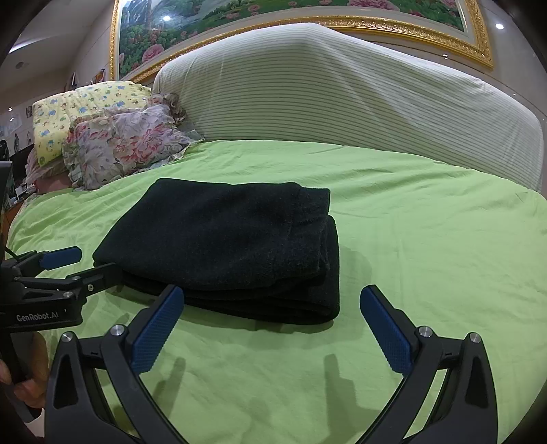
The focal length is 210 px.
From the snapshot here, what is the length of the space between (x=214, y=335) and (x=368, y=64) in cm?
59.7

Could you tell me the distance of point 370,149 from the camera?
449 mm

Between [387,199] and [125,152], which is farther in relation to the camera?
[125,152]

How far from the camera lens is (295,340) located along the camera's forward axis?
152 millimetres

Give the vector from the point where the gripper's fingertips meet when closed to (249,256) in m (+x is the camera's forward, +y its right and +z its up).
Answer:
(0.030, -0.019, 0.014)

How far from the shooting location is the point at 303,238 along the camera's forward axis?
16.1cm

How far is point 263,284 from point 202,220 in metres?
0.096

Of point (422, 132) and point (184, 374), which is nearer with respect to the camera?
point (184, 374)

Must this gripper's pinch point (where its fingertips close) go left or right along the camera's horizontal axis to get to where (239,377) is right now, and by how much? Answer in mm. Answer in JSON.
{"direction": "left", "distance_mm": 26}

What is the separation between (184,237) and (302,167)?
28.7 cm

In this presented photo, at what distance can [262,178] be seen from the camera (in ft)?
1.262

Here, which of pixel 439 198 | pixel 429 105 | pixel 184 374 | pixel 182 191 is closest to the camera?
pixel 184 374

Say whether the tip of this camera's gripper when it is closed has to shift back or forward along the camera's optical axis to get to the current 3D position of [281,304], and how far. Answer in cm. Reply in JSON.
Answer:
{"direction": "forward", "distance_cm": 2.8}

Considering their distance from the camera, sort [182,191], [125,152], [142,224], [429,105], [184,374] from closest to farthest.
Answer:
[184,374]
[142,224]
[182,191]
[429,105]
[125,152]

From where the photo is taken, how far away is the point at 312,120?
1.549 feet

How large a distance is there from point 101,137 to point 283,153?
1.799ft

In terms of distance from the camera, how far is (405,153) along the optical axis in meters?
0.420

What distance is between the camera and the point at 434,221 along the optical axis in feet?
0.808

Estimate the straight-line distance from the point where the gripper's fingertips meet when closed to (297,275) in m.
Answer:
0.021

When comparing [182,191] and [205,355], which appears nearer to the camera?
[205,355]

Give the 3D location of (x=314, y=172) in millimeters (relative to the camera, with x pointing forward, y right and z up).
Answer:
(383, 79, 101)

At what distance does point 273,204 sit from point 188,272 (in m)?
0.096

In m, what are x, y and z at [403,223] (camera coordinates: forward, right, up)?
(0.255, 0.184, 0.004)

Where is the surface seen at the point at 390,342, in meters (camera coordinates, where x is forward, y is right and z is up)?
(0.074, 0.053, -0.053)

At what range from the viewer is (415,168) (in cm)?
37.1

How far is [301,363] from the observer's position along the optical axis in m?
0.134

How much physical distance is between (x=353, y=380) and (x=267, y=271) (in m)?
0.106
